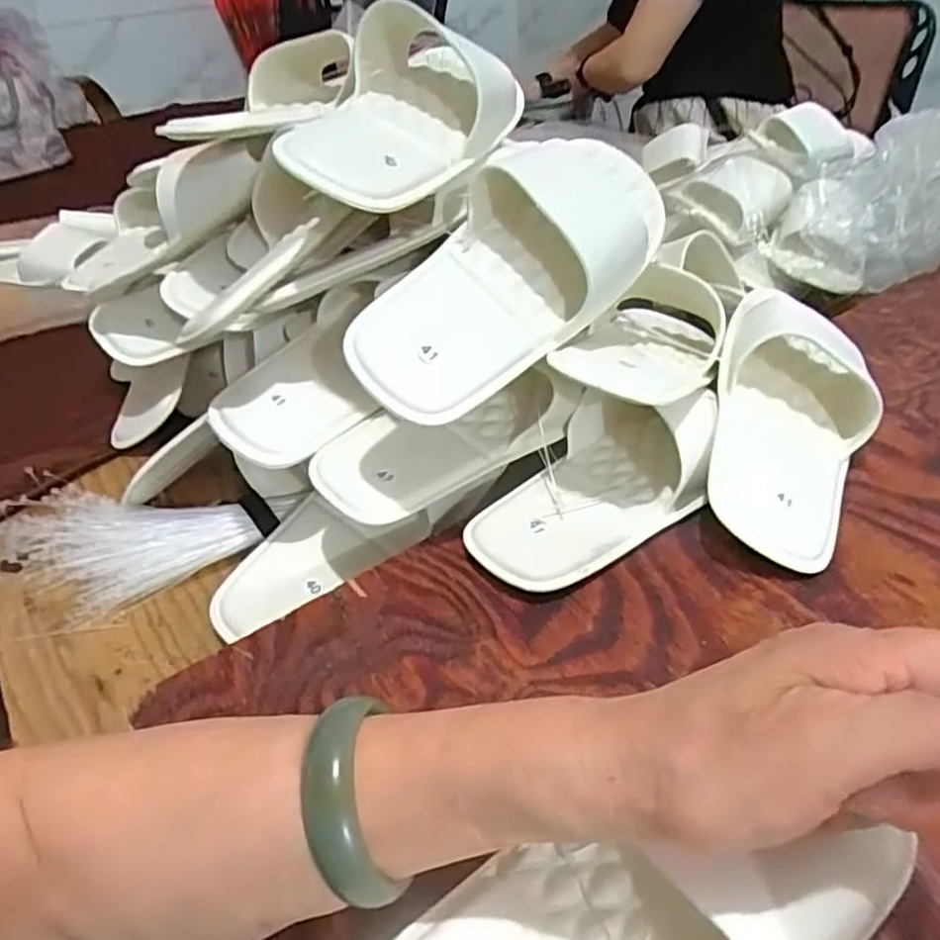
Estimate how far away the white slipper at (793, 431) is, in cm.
42.4
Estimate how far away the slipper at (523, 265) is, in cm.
41.3
